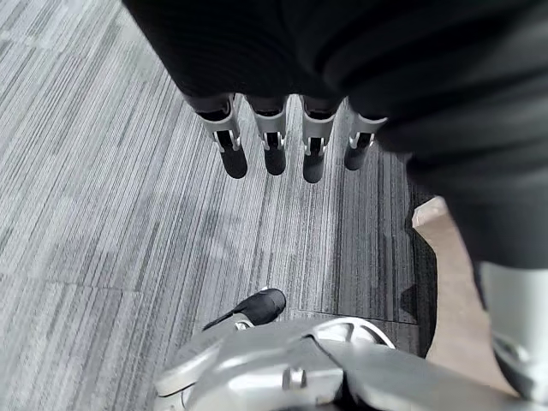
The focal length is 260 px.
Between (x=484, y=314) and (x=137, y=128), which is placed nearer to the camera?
(x=484, y=314)

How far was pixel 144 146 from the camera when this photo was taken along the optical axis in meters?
0.647

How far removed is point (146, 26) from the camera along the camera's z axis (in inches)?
2.65

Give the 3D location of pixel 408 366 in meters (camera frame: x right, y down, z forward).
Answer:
(0.051, 0.062, 0.105)

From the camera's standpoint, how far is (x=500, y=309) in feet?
0.209

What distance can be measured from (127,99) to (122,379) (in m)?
0.648

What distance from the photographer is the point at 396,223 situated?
0.717 metres

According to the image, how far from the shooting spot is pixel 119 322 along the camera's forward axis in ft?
1.758

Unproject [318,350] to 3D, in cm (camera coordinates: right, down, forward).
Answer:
(1.8, 6.8, 12.9)

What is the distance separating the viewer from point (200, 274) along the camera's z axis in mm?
591

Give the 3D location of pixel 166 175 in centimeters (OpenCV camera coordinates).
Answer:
(-28.2, -9.5, 63.8)

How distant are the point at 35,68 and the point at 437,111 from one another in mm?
952

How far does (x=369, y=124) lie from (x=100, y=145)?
69.6cm

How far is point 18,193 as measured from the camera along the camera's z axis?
565mm

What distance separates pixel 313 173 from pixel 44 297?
2.082ft

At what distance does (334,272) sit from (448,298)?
0.893 feet

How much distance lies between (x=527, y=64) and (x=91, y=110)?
826mm

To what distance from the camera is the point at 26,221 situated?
553mm

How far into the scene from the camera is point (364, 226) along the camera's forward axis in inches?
27.45

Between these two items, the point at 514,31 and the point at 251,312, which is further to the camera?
the point at 251,312

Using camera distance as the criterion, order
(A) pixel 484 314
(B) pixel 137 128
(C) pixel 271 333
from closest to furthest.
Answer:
(C) pixel 271 333 → (A) pixel 484 314 → (B) pixel 137 128

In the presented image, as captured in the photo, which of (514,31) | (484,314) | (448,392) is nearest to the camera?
(514,31)

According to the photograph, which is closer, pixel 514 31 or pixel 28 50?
pixel 514 31
